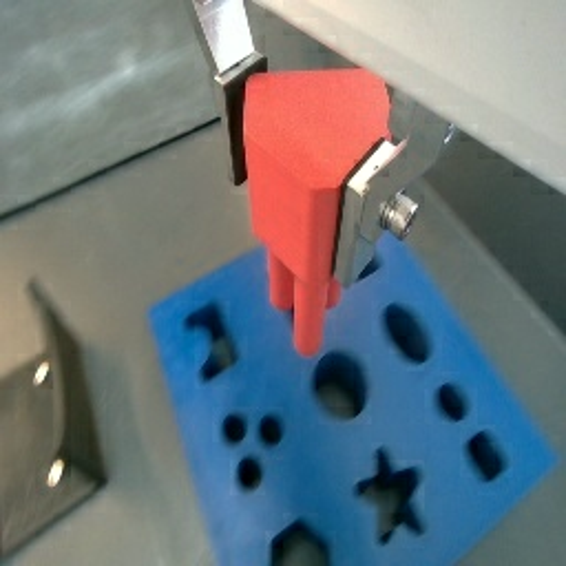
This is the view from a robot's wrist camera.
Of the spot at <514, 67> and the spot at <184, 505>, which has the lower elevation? the spot at <184, 505>
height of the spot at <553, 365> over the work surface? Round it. 0 cm
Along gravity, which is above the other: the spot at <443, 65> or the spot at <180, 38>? the spot at <443, 65>
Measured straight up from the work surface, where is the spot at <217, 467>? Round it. 5 cm
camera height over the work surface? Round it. 30 cm
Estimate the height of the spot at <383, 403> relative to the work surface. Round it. 5 cm
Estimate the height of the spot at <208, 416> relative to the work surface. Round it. 5 cm
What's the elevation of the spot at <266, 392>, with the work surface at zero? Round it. 5 cm
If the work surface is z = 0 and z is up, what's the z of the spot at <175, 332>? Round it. 5 cm
